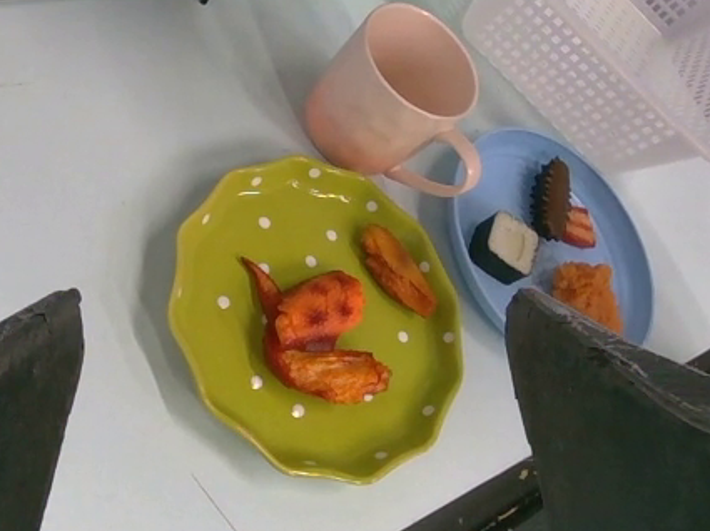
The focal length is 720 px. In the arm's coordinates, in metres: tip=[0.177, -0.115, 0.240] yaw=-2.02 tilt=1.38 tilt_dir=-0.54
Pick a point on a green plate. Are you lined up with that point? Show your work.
Green plate: at (283, 216)
Going straight down, the gripper lands at: (67, 467)
Offset right in the image ≈ 0.107 m
Offset up in the image ≈ 0.156 m
Image right, in the arm's axes = (cos(yaw), sin(yaw)) = (cos(-2.02), sin(-2.02)) = (-0.434, -0.901)
Image up, in the arm's axes = (-sin(yaw), cos(yaw)) = (0.901, -0.434)
Move = offset right * image right + offset up * image up = 0.107 * (-0.434, -0.901) + 0.156 * (0.901, -0.434) = (0.094, -0.164) m
Goal = tip + move = (0.177, -0.115) + (0.094, -0.164) = (0.271, -0.279) m
Distance to move = sqrt(0.094^2 + (-0.164)^2) = 0.189 m
Lined up (within 0.02 m)? 0.189 >= 0.02, so no
